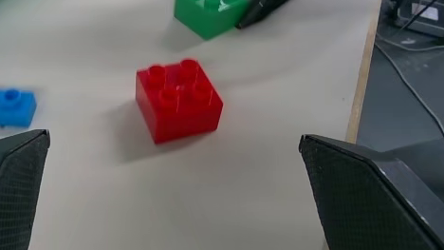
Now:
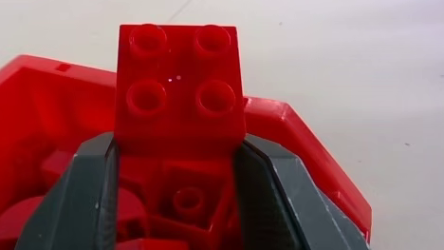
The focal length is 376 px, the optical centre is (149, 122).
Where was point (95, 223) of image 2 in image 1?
on the gripper
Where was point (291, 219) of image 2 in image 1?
on the gripper
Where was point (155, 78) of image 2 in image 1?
out of view
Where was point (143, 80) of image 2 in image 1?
out of view
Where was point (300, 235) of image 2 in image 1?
on the gripper
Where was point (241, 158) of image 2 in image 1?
on the gripper
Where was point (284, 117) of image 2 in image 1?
out of view
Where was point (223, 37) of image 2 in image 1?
out of view
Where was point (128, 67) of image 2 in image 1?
out of view
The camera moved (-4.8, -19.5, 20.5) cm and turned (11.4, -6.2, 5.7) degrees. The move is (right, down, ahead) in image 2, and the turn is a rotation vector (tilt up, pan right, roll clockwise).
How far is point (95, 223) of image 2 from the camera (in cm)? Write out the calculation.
Same point in image 1: it moves with the camera, so can't triangulate
Estimated depth: about 6.4 cm
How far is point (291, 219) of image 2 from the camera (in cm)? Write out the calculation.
Same point in image 1: it moves with the camera, so can't triangulate
Estimated depth: about 6.4 cm
